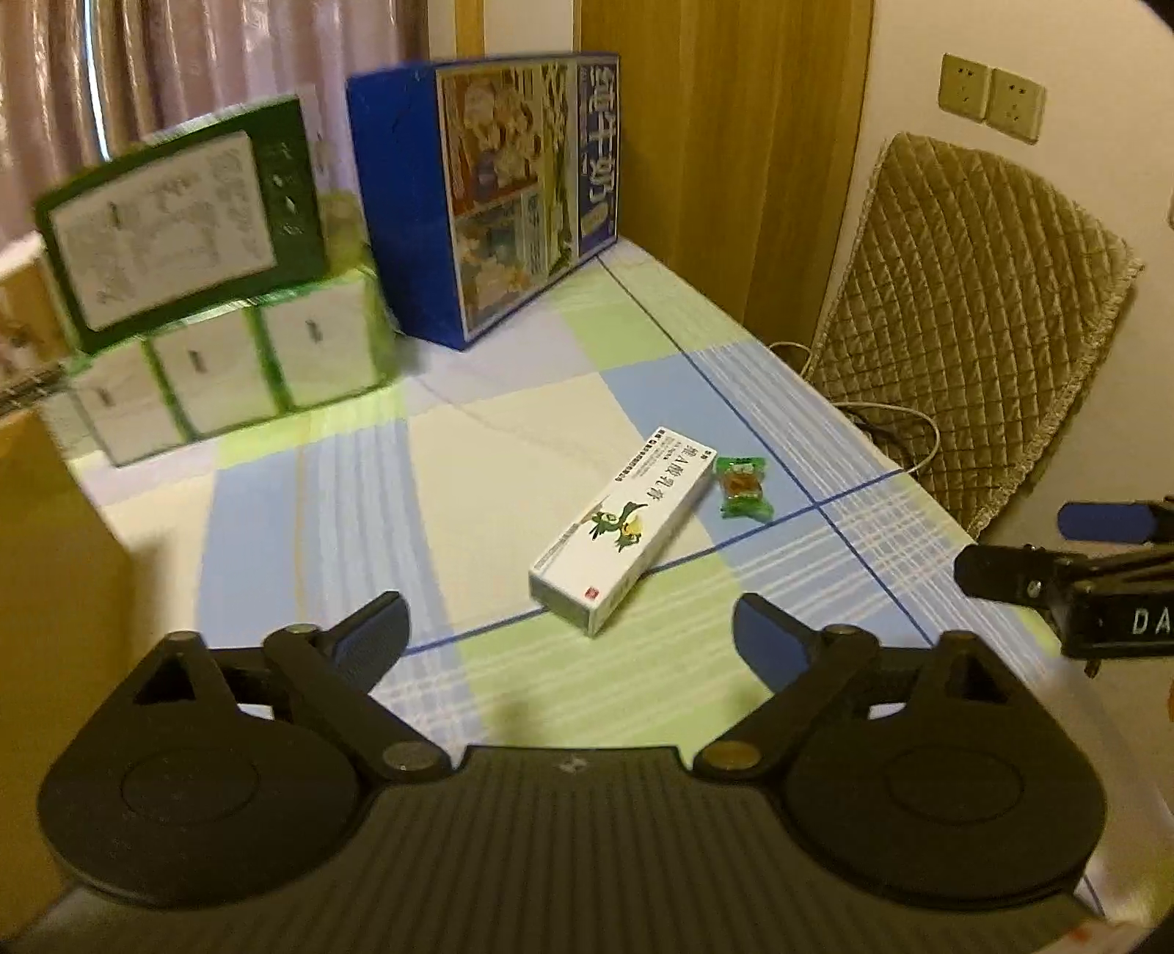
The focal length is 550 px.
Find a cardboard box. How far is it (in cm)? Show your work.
Pixel: (601, 555)
Endpoints: (594, 500), (658, 552)
Apparent size = √((658 - 594)² + (552 - 500)²) = 82 px
Actual size ≈ 4.1 cm
Distance from the camera = focal length × actual size / apparent size = 550 × 4.1 / 82 = 27.5 cm
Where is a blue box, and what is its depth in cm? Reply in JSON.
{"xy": [486, 164], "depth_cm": 36.3}
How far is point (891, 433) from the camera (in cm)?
75.4
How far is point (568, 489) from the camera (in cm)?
32.4
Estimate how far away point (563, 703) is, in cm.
23.0
